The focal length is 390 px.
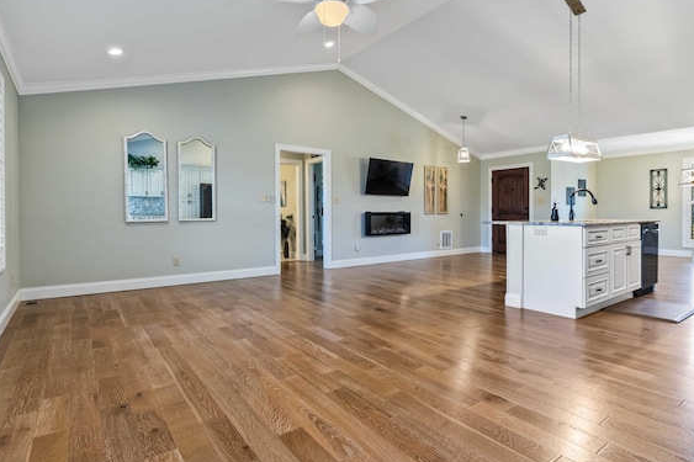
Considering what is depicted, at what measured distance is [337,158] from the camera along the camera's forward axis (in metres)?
6.90

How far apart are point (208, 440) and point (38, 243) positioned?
4.14 m

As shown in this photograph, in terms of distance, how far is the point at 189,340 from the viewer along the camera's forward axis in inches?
115

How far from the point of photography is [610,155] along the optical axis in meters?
9.16

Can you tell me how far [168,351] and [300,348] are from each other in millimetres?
922

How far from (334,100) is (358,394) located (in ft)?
18.8

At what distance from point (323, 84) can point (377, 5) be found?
6.87 ft

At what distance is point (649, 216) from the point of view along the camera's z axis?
28.7 feet

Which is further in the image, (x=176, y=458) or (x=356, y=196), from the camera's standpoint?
(x=356, y=196)

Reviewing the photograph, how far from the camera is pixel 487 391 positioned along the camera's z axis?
2.10 m

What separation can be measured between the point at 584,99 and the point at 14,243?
307 inches

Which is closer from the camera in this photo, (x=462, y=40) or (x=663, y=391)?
(x=663, y=391)

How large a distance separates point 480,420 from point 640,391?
99 centimetres

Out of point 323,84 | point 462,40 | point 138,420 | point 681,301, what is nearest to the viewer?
point 138,420

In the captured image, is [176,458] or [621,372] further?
[621,372]

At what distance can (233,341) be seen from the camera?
2.89 metres

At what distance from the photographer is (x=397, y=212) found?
7773 mm

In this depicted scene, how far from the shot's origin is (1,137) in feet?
10.9

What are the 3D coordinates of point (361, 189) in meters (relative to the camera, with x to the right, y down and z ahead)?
(0.26, -0.78, 7.28)

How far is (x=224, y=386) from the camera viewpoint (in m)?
2.14

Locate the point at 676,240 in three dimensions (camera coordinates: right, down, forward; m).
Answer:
(6.95, 0.21, 8.54)

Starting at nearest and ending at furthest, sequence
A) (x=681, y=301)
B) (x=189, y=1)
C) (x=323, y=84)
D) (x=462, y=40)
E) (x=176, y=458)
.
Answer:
(x=176, y=458)
(x=189, y=1)
(x=681, y=301)
(x=462, y=40)
(x=323, y=84)

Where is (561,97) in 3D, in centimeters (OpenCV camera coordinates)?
(340, -212, 639)
